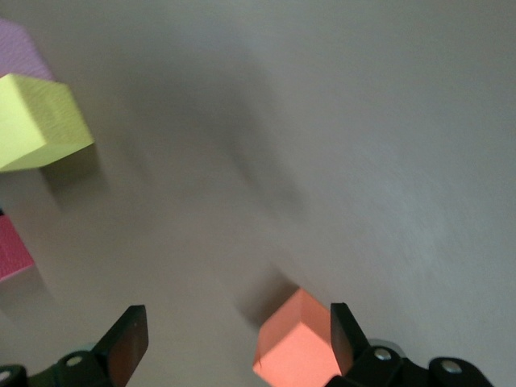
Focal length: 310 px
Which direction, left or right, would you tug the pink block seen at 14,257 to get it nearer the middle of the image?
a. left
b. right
b. right

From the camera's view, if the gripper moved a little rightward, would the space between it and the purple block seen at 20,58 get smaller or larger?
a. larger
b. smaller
a. larger

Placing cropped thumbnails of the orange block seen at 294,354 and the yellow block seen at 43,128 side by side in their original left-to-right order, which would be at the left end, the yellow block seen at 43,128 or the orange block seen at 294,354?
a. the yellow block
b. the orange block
a. the yellow block

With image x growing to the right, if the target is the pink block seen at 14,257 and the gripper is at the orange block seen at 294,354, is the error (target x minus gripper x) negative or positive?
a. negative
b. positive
a. negative

